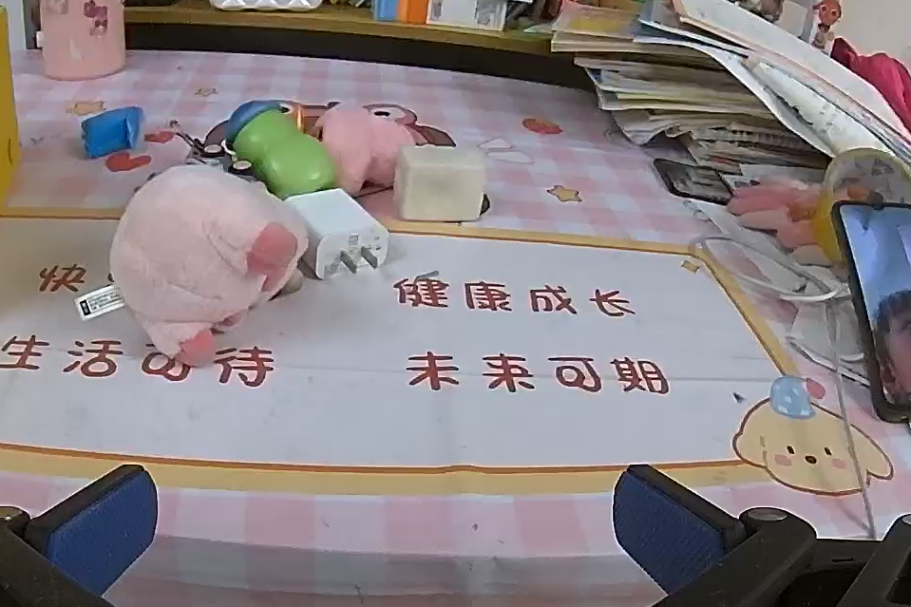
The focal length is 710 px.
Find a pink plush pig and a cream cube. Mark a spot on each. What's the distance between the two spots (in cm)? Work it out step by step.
Pink plush pig: pixel (199, 260), depth ~ 28.3 cm
Cream cube: pixel (441, 181), depth ~ 43.4 cm
Gap in the image plane ~ 12.5 cm
Depth gap = 43.4 - 28.3 = 15.1 cm
Total distance = sqrt(gap in the image plane**2 + depth gap**2) = sqrt(12.5**2 + 15.1**2) = 19.6 cm
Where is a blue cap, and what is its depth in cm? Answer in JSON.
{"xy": [112, 133], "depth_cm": 47.8}
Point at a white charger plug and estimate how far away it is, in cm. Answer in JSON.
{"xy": [336, 237], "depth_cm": 37.3}
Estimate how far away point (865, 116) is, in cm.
51.2
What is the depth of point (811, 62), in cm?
58.1
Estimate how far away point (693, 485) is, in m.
0.285
